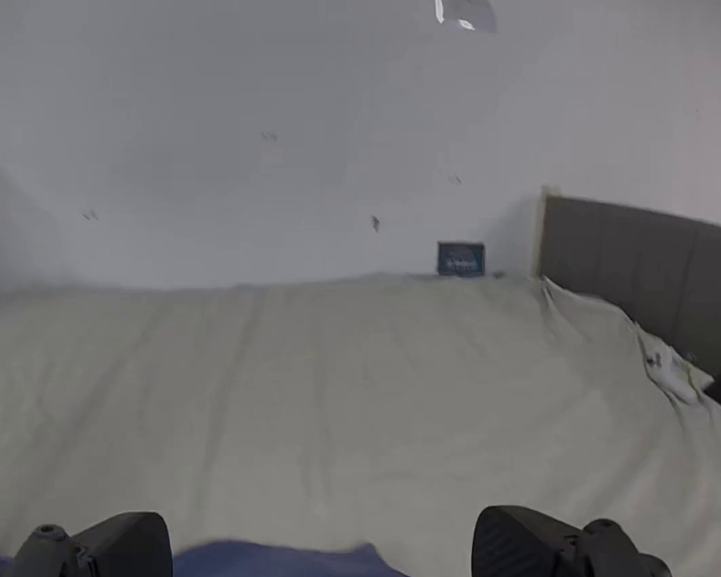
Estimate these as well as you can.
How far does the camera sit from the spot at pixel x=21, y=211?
Around 1049 millimetres.
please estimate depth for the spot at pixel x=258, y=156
Around 1168 millimetres.
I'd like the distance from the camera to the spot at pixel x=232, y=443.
Around 424 millimetres.
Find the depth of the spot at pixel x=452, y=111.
Around 1220 millimetres.
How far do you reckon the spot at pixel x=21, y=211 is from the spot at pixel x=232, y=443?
Around 1359 millimetres.
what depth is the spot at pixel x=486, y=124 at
Around 1245 millimetres.
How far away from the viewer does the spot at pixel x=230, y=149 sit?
Around 1147 millimetres.
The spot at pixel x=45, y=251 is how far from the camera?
Around 1102 millimetres.
